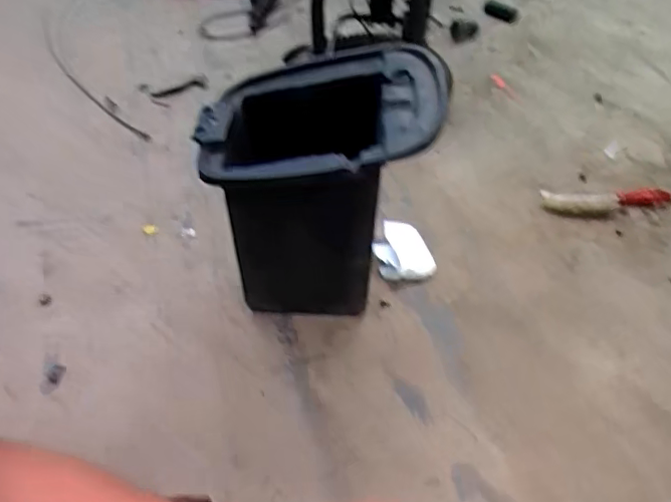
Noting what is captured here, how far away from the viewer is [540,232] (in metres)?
0.972

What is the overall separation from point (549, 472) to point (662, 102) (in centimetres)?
90.2

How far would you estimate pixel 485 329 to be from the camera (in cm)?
85.3

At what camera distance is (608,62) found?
1264 mm

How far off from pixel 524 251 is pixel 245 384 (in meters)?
0.485

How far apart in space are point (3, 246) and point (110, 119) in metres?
0.299

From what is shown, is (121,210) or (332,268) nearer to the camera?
(332,268)

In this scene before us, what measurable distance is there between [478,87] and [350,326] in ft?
1.763

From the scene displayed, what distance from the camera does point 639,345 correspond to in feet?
2.726

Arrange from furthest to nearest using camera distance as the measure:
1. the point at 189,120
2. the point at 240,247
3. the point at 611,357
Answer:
1. the point at 189,120
2. the point at 611,357
3. the point at 240,247

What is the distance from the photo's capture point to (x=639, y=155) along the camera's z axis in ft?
3.562

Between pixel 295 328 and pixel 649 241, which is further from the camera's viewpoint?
pixel 649 241

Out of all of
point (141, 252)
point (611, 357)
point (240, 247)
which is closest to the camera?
point (240, 247)

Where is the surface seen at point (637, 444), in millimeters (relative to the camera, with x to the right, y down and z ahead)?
(380, 243, 740)

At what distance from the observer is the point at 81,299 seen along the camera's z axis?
0.882 m

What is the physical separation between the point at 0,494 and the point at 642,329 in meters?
0.810

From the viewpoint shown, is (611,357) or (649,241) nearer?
(611,357)

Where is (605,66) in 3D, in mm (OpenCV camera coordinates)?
(575, -393, 1254)

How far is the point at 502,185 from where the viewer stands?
103.2cm

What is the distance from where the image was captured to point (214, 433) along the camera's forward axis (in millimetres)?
754

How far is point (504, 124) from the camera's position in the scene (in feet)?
3.568

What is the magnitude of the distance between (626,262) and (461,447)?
16.56 inches

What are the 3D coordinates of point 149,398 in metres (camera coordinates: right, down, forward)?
(-0.251, 0.198, 0.792)
